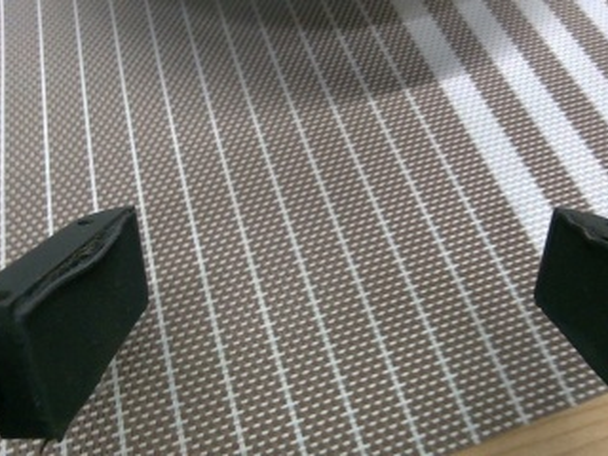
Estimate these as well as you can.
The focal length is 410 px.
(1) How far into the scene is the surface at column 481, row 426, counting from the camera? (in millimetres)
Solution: 94 mm
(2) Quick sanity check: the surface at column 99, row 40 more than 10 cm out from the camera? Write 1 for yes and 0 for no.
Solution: 1
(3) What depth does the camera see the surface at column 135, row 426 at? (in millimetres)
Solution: 95 mm
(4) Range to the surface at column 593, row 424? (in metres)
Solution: 0.094 m
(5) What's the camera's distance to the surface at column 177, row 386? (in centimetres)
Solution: 9.8 cm
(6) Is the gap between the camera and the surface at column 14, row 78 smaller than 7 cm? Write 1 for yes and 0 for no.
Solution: 0
